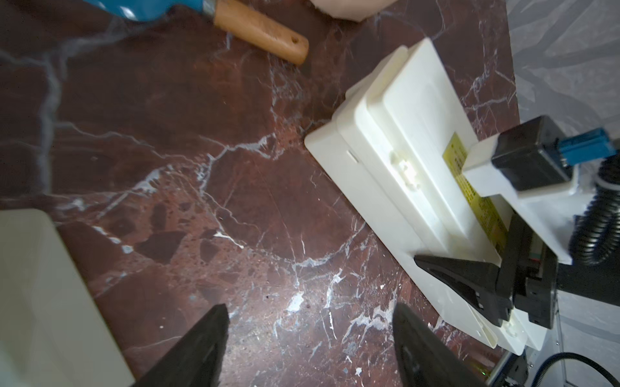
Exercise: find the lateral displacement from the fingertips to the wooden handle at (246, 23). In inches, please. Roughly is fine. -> Looks like 2 inches to the left.
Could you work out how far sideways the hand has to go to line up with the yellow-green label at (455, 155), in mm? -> 118 millimeters to the right, roughly.
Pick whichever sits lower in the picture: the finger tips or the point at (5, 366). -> In the picture, the point at (5, 366) appears lower than the finger tips.
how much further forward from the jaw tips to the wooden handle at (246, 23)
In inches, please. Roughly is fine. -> Looks like 6 inches.
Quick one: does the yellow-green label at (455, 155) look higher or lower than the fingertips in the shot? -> The yellow-green label at (455, 155) is higher in the shot.
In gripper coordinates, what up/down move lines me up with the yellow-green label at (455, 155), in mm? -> The gripper should go 34 millimeters up.
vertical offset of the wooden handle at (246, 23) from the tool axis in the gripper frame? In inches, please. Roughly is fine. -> Go 5 inches up.
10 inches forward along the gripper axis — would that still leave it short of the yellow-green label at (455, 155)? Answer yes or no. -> No.
